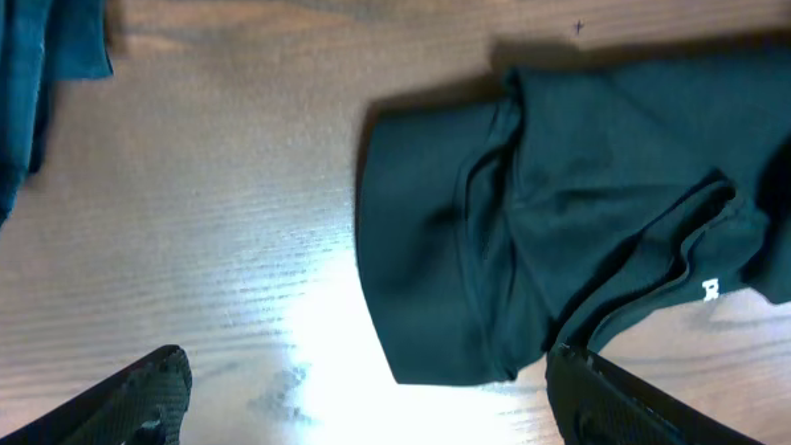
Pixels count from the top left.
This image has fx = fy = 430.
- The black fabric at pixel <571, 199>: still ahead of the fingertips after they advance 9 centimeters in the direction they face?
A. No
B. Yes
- B
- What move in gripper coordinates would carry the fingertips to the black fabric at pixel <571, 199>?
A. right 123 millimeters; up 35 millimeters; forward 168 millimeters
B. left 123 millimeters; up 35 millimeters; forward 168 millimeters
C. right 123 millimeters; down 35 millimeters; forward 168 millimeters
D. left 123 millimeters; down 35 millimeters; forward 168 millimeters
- C
